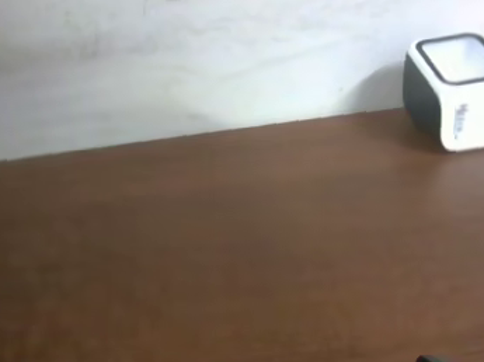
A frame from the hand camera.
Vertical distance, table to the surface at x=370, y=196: 0.0 cm
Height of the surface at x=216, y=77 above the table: 7.2 cm
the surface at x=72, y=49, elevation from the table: 13.2 cm
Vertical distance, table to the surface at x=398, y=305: 0.0 cm
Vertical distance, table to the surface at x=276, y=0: 15.1 cm
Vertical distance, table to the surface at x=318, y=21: 12.1 cm
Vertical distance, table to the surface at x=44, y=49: 13.8 cm
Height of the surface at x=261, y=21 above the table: 13.0 cm
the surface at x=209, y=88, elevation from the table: 5.9 cm
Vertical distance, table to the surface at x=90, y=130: 2.6 cm
